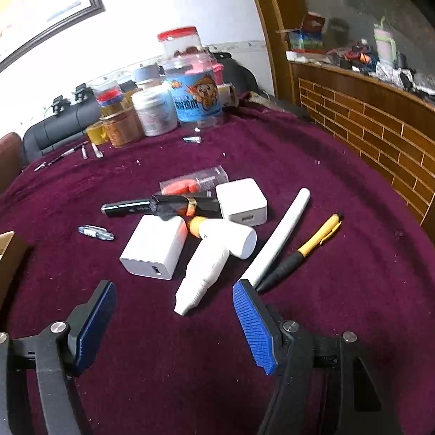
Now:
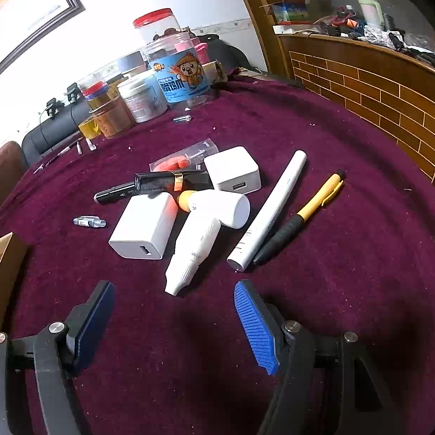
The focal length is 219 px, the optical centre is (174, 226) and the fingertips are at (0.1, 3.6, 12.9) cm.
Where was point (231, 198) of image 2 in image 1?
[241, 231]
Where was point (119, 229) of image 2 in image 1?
[130, 247]
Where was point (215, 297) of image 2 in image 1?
[220, 318]
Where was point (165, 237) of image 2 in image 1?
[175, 260]
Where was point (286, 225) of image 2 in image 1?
[287, 259]
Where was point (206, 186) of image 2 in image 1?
[215, 213]
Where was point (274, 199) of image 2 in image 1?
[278, 234]
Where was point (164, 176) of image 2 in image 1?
[179, 201]
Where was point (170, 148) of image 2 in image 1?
[179, 168]
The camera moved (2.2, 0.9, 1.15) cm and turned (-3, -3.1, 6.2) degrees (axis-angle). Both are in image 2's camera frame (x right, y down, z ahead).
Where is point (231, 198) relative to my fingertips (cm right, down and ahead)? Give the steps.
Match in image 1: (241, 231)
Lens distortion: small
Corrected for the turn = (241, 231) rotated by (3, 3.1, -6.2) degrees = (254, 211)
Disparity in x = 254 - 231 = 23 px
Pixels from centre = 254 - 174 = 80 px
Depth = (focal length · move right - pixels from centre · move ahead) / disparity = (219 · 2.2 - 80 · 1.15) / 23 = (481.8 - 92) / 23 = 389.8 / 23 = 16.9 cm
Right of the camera ≈ 4.6 cm
Down from the camera ≈ -2.3 cm
Offset = (right, down, depth) - fingertips = (4.6, -2.3, 16.9) - (0.1, 3.6, 12.9) = (4.5, -5.9, 4.0) cm
Between the fingers? no
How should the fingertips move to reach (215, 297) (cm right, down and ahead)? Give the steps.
Match in image 1: (220, 318)
Lens distortion: too large to triangulate
Depth by eye ≈ 14.3 cm
Right of the camera ≈ 2.8 cm
Down from the camera ≈ 4.9 cm
Offset = (right, down, depth) - fingertips = (2.8, 4.9, 14.3) - (0.1, 3.6, 12.9) = (2.7, 1.3, 1.4) cm
Between the fingers? maybe
